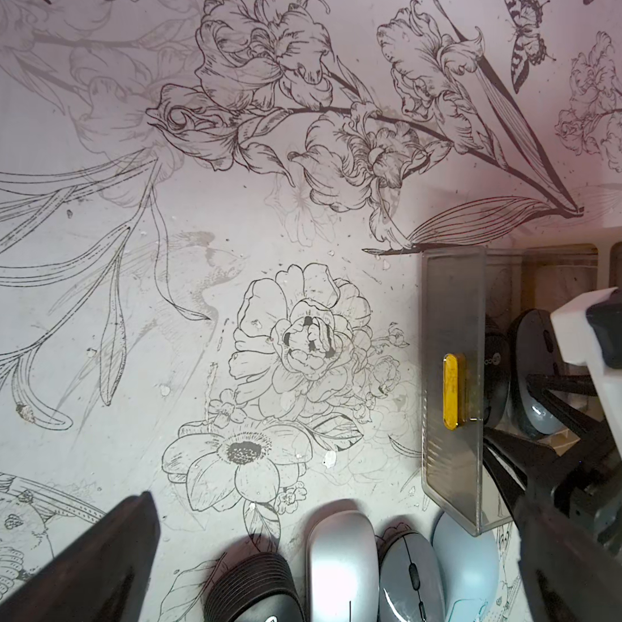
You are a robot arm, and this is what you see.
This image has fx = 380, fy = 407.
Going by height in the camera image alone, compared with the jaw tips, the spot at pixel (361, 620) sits lower.
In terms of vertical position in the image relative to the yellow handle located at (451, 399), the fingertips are further down.
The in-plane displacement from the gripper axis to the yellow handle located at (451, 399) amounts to 0.082 m to the right and 0.094 m down.
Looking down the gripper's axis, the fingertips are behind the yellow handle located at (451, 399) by 0.156 m.
